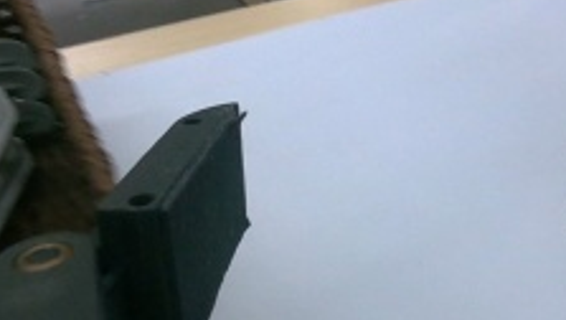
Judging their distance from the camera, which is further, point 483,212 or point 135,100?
point 135,100

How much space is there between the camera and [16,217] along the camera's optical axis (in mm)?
332

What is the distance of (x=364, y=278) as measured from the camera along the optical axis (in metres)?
0.297

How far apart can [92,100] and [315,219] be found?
8.02 inches

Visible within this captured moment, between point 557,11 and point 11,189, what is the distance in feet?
1.625

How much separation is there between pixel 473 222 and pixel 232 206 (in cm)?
25.6

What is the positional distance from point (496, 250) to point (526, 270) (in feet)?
0.064

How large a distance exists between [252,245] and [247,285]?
0.027 metres

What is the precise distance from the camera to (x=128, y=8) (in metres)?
2.006

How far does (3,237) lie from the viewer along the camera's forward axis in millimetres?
322

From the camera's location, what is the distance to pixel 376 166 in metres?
0.361

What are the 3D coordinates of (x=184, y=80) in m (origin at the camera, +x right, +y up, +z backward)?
(-0.076, 0.064, -0.447)

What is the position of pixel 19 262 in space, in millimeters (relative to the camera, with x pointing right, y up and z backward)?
(-30, -12, -71)

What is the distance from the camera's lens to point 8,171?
1.094 ft

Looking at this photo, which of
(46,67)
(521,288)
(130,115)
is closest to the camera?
(46,67)

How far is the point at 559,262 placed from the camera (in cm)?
29.3

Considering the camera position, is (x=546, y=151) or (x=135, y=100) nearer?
(x=546, y=151)

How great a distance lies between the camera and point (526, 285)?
28.5 cm

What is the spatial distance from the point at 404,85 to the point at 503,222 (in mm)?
152

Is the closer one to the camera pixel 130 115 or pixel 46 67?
pixel 46 67

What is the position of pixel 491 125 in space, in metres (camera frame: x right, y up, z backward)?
(0.153, 0.024, -0.386)

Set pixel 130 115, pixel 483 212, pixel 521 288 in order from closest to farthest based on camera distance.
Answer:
pixel 521 288
pixel 483 212
pixel 130 115

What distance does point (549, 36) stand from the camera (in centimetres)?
48.1
